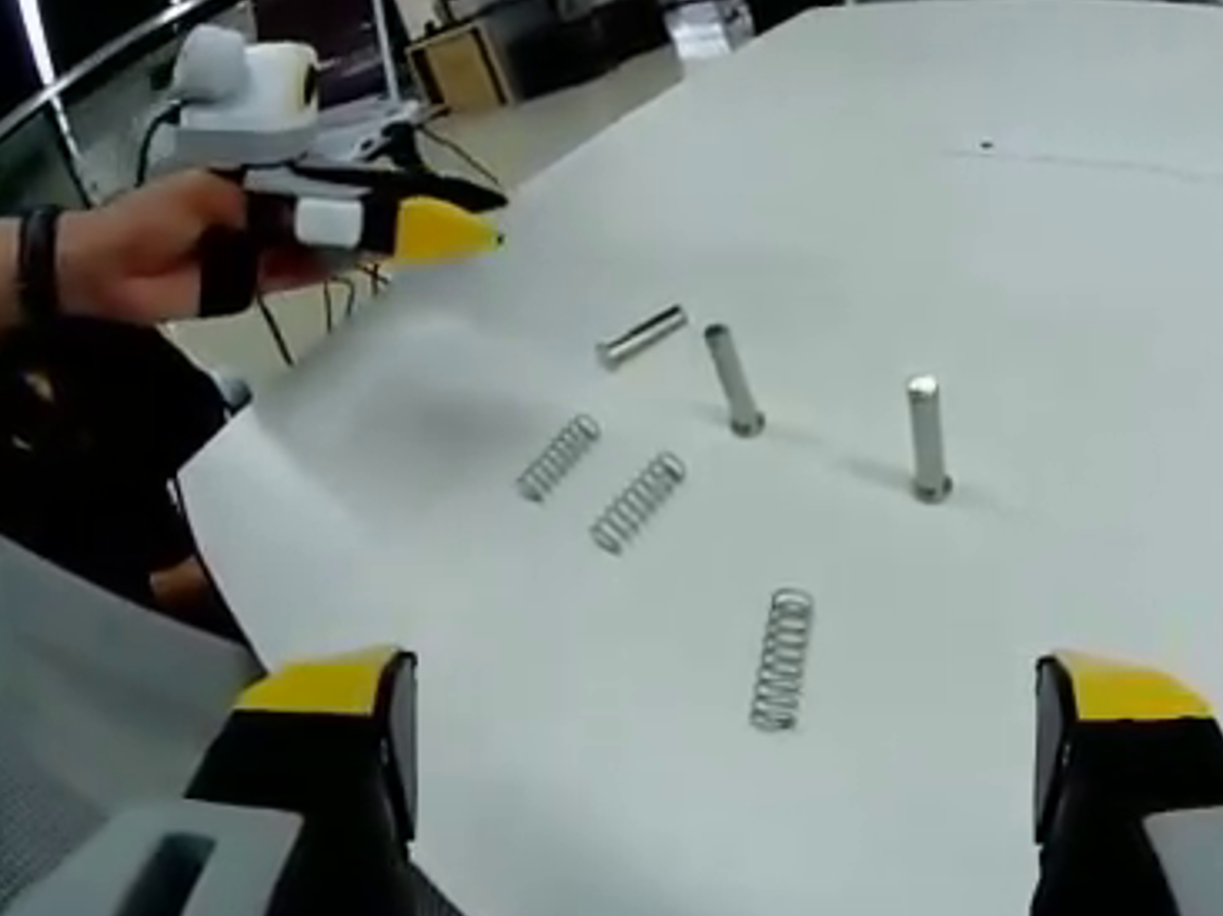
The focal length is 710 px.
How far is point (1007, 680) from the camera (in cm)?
20.8
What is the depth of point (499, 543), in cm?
32.9
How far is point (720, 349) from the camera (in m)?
0.314
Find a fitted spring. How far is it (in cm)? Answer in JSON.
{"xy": [643, 496], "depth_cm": 32.8}
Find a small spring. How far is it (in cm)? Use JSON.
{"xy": [586, 429], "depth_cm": 37.7}
